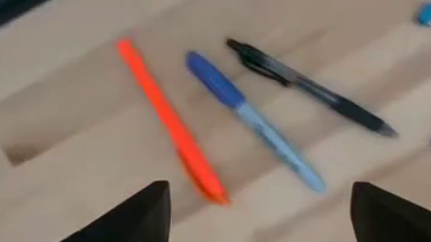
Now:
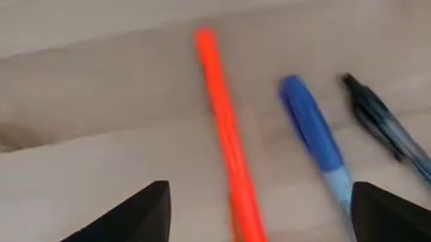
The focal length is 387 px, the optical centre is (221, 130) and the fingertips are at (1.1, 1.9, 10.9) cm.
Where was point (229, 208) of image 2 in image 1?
[181, 158]
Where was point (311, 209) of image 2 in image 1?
[237, 141]
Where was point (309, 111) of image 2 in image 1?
[211, 73]
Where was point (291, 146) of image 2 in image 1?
[208, 100]
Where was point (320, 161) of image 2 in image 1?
[230, 104]
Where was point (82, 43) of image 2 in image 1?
[47, 76]
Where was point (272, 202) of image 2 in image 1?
[208, 143]
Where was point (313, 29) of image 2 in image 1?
[197, 16]
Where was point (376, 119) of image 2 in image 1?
[261, 63]
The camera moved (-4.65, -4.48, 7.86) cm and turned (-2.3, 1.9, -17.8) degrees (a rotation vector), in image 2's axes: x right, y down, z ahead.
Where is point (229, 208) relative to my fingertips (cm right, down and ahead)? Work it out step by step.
In image 1: (181, 158)
Lens distortion: small
Corrected for the turn = (181, 158) rotated by (2.3, -1.9, 17.8) degrees = (164, 127)
Disparity in y = 127 - 208 = -81 px
Pixels from centre = 127 - 130 = -3 px
Depth = (focal length × move down - pixels from centre × move ahead) / disparity = (387 × (-4.48) - (-3) × 7.86) / (-81) = (-1733.76 - (-23.58)) / (-81) = -1710.18 / (-81) = 21.1 cm
Right of the camera = (x - centre x) × depth / focal length = (229 - 221) × 21.1 / 387 = 0.4 cm
Down from the camera = (y - centre y) × depth / focal length = (208 - 130) × 21.1 / 387 = 4.3 cm
Offset = (right, down, depth) - fingertips = (0.4, 4.3, 21.1) - (1.1, 1.9, 10.9) = (-0.7, 2.4, 10.2) cm
Between the fingers? no
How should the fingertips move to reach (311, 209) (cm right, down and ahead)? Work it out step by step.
In image 1: (237, 141)
Lens distortion: small
Corrected for the turn = (237, 141) rotated by (2.3, -1.9, 17.8) degrees = (223, 128)
Disparity in x = 223 - 311 = -88 px
Pixels from centre = 223 - 221 = 2 px
Depth = (focal length × move right - pixels from centre × move ahead) / disparity = (387 × (-4.65) - 2 × 7.86) / (-88) = (-1799.55 - 15.72) / (-88) = -1815.27 / (-88) = 20.6 cm
Right of the camera = (x - centre x) × depth / focal length = (311 - 221) × 20.6 / 387 = 4.8 cm
Down from the camera = (y - centre y) × depth / focal length = (209 - 130) × 20.6 / 387 = 4.2 cm
Offset = (right, down, depth) - fingertips = (4.8, 4.2, 20.6) - (1.1, 1.9, 10.9) = (3.7, 2.3, 9.7) cm
Between the fingers? no
